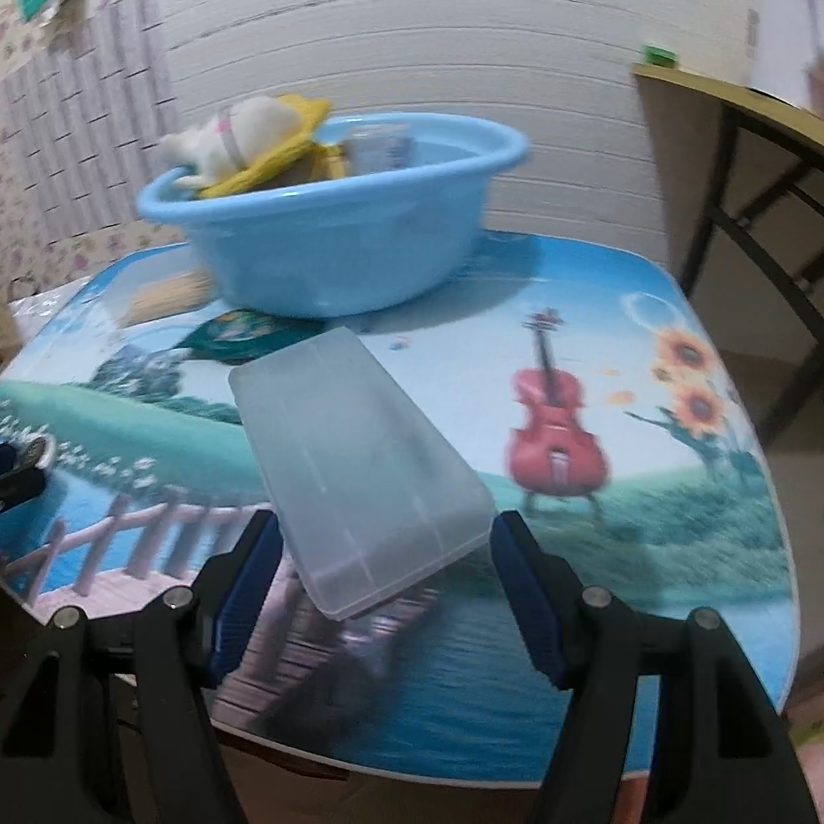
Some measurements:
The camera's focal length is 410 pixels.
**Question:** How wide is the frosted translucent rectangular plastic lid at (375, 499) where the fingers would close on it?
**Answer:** 5.7 centimeters

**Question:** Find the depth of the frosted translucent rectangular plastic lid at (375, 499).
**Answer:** 11.4 centimeters

